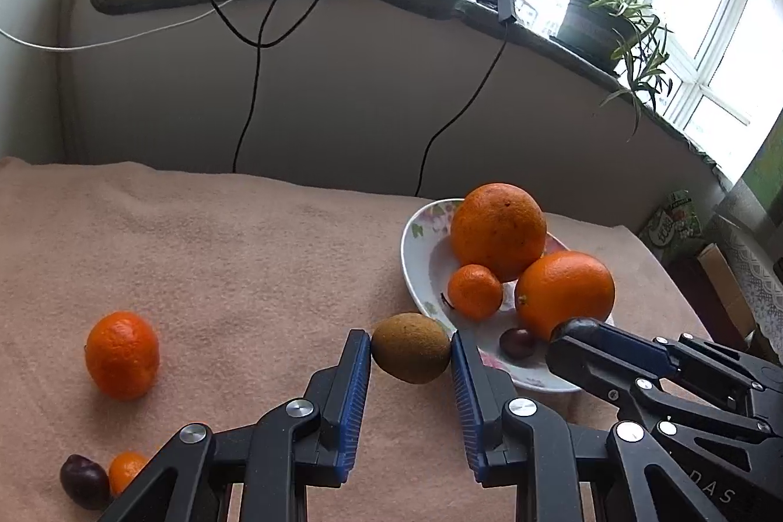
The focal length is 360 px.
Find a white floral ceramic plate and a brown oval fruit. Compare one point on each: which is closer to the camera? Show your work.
White floral ceramic plate: pixel (429, 261), depth ~ 24.4 cm
Brown oval fruit: pixel (409, 343), depth ~ 11.5 cm
Comparison: 11.5 < 24.4
Answer: brown oval fruit
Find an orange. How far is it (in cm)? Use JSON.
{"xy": [497, 230], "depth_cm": 23.4}
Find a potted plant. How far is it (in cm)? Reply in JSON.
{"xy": [620, 24], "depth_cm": 39.7}
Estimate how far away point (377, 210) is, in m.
0.30
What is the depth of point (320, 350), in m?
0.18
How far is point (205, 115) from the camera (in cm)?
33.5
